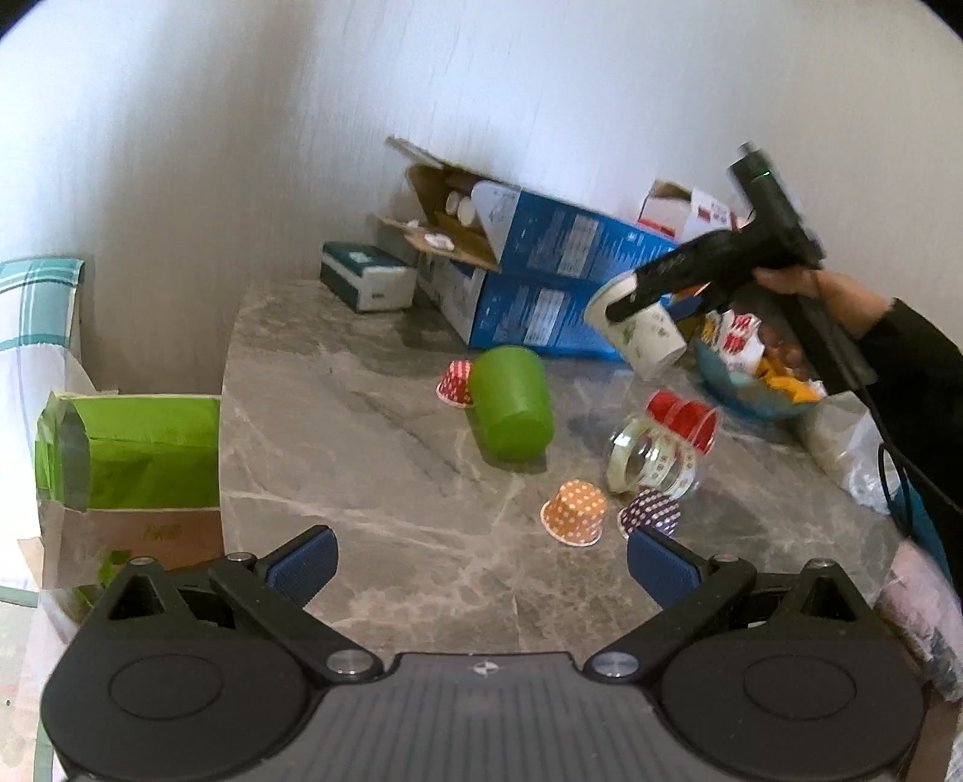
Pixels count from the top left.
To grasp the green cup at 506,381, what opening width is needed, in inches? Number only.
2.5

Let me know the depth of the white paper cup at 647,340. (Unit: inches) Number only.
13.6

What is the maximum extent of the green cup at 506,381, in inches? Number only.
4.0

